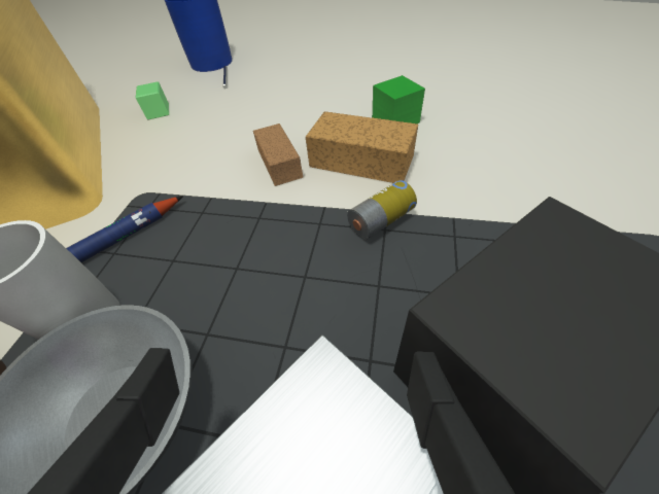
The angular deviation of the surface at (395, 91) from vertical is 90°.
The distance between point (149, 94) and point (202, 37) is 12.9 cm.
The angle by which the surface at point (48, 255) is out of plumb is 1°.
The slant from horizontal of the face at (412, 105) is 90°.
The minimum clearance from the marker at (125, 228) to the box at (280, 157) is 7.9 cm.
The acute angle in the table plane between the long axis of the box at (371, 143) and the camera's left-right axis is 21°.
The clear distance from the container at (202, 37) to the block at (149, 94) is 9.3 cm.
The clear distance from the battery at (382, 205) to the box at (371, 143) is 2.0 cm.
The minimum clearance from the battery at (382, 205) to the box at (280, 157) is 7.5 cm.
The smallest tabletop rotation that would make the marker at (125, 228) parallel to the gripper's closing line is 43°.
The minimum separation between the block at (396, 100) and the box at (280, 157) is 10.3 cm.
